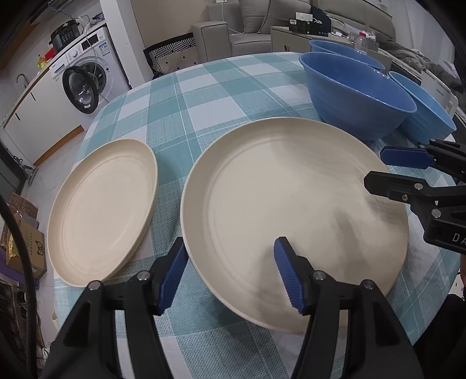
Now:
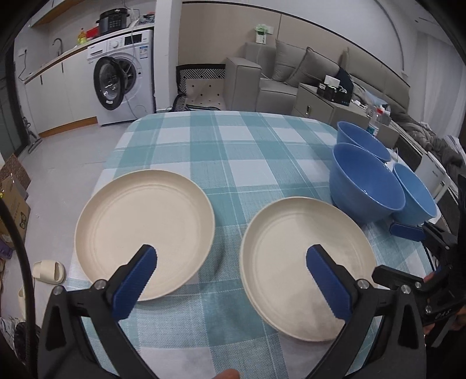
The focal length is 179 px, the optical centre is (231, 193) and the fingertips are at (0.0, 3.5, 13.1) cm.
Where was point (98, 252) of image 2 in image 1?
[68, 246]
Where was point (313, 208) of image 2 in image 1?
[293, 130]
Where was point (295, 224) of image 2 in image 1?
[270, 154]
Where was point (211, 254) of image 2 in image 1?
[165, 215]
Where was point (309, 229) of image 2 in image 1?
[292, 156]
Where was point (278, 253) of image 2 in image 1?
[247, 195]
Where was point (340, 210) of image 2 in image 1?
[332, 126]
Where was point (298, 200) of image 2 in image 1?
[269, 123]
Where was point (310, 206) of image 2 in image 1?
[289, 128]
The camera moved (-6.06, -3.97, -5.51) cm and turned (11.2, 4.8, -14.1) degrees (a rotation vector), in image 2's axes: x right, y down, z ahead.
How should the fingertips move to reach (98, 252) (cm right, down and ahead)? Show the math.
Same point in image 1: (68, 246)
Lens distortion: too large to triangulate
Depth ≈ 17.9 cm
Right of the camera ≈ -17.8 cm
Down from the camera ≈ 7.8 cm
From the fingertips = (right, down, depth) − fingertips = (-17.8, 7.8, 17.9) − (0.0, 3.5, 13.1) = (-17.8, 4.3, 4.8) cm
Would closing now pinch that exact spot? no
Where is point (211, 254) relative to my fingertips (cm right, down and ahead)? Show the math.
Same point in image 1: (165, 215)
Lens distortion: small
Without the rotation = (165, 215) rotated by (-11.2, -4.8, 14.1) degrees = (137, 233)
Parallax in x = 137 − 211 = -74 px
Pixels from centre = 137 − 231 = -94 px
Depth = (focal length × move right − pixels from centre × move ahead) ÷ parallax = (179 × (-6.06) − (-94) × (-5.51)) ÷ (-74) = (-1084.74 − 517.94) ÷ (-74) = -1602.68 ÷ (-74) = 21.7 cm
Right of the camera ≈ -2.6 cm
Down from the camera ≈ 7.6 cm
From the fingertips = (right, down, depth) − fingertips = (-2.6, 7.6, 21.7) − (0.0, 3.5, 13.1) = (-2.6, 4.1, 8.6) cm
Would closing now pinch that exact spot? no
